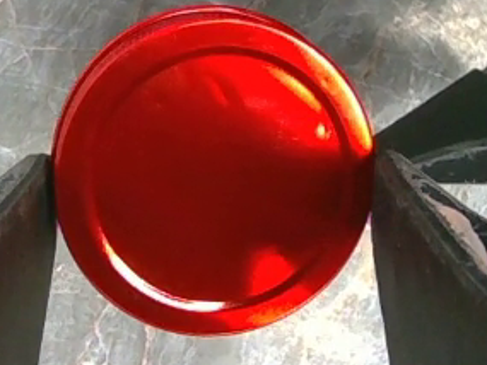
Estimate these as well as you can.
How wide should I open the fingers to get around the red lid in cm? A rough figure will do. Just the number. -> 6
From where this photo was taken, how far away is the red lid in cm? A rough figure will do. Just the number. -> 14
